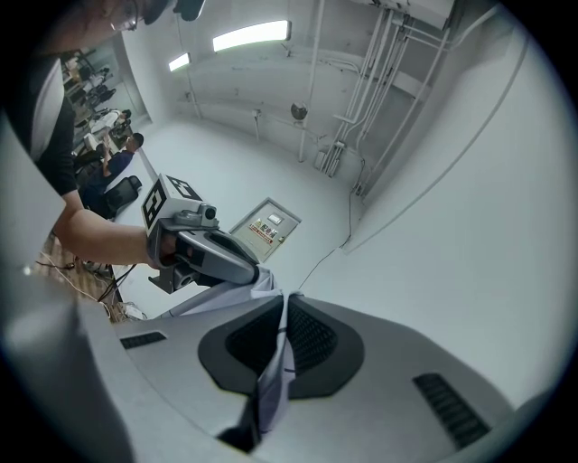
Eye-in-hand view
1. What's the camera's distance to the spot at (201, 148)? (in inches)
72.6 in.
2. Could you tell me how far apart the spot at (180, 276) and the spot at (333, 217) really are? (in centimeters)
139.1 cm.
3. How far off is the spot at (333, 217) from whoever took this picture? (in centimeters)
139.0 cm.
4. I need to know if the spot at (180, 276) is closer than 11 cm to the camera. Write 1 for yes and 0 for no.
0
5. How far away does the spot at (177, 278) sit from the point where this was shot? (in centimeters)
15.7 cm.
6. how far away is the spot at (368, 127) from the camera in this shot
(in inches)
41.3 in.
